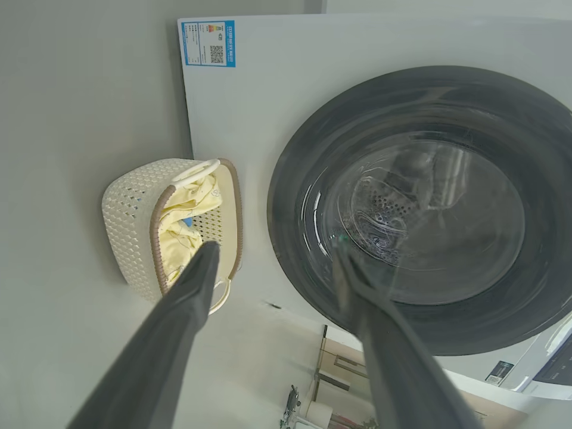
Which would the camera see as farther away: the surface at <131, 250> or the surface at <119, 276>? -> The surface at <119, 276>.
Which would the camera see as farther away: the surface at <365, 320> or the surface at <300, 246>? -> The surface at <300, 246>.
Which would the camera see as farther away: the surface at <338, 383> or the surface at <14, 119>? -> The surface at <338, 383>.
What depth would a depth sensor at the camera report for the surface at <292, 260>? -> Around 54.7 cm.
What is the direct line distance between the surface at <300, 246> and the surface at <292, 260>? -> Around 3.1 cm.
